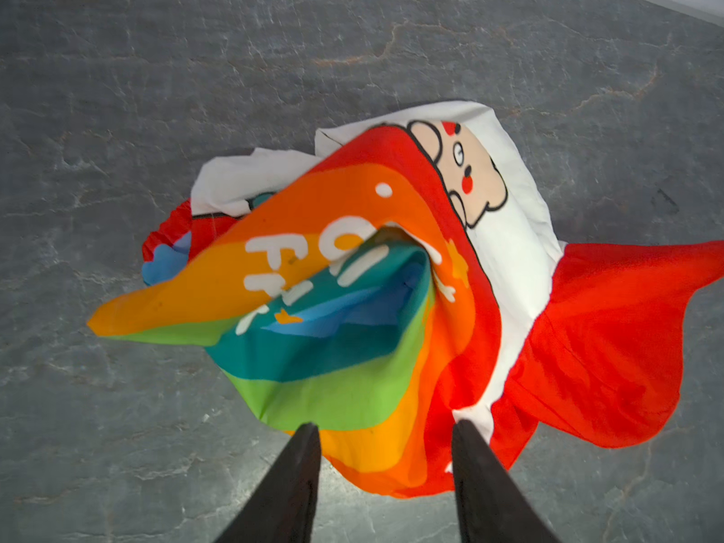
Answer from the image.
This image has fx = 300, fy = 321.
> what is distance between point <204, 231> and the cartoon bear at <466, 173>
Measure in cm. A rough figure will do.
19 cm
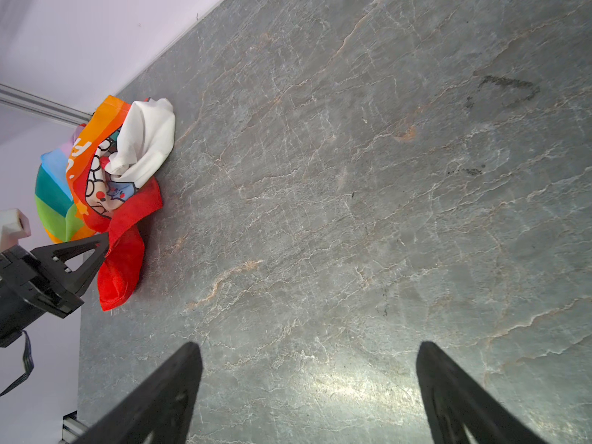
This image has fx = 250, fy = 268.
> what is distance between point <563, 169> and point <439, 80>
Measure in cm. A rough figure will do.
12 cm
